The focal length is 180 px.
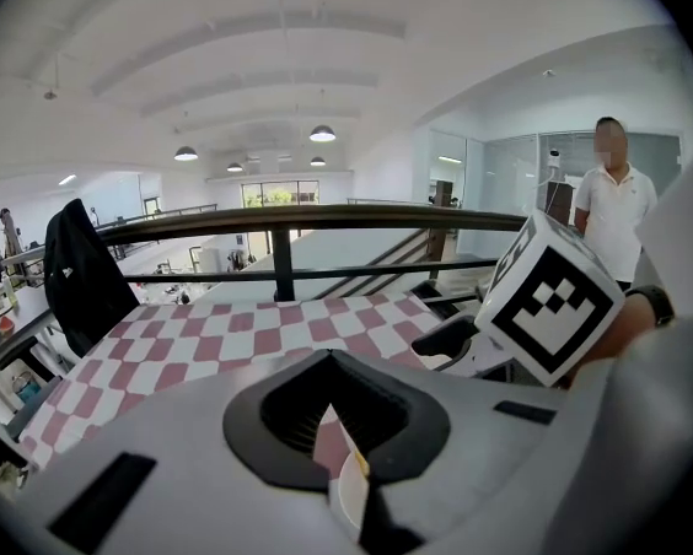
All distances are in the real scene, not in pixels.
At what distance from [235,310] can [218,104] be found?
4.966 m

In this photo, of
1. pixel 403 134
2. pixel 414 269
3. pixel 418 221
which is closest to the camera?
pixel 418 221

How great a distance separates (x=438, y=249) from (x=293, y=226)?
216.2 centimetres

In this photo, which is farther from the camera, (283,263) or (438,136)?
(438,136)

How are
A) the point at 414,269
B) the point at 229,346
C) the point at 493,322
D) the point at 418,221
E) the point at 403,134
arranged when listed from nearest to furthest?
the point at 493,322 < the point at 229,346 < the point at 418,221 < the point at 414,269 < the point at 403,134

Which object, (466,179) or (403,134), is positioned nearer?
(403,134)

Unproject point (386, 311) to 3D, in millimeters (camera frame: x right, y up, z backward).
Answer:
(116, -99, -535)

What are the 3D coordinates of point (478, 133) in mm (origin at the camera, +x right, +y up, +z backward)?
(2423, 2489, -2392)

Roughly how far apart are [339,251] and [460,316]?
5.811 ft

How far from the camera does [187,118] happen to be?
2.497 meters

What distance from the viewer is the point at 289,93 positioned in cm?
270.8

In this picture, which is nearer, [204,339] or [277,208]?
[204,339]

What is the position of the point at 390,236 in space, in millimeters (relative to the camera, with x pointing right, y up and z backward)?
(509, 471, -2095)

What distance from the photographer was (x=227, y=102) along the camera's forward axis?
98.88 inches

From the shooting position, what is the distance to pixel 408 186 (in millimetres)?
2847

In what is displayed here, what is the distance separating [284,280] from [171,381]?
1.448ft

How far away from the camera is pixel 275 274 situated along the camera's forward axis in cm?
61.1

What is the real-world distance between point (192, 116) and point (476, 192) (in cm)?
649.6

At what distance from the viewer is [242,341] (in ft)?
1.280

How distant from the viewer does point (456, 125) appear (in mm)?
2286

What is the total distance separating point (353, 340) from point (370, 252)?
5.575 ft

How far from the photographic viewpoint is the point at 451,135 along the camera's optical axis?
2.638m

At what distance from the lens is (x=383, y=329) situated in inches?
18.18
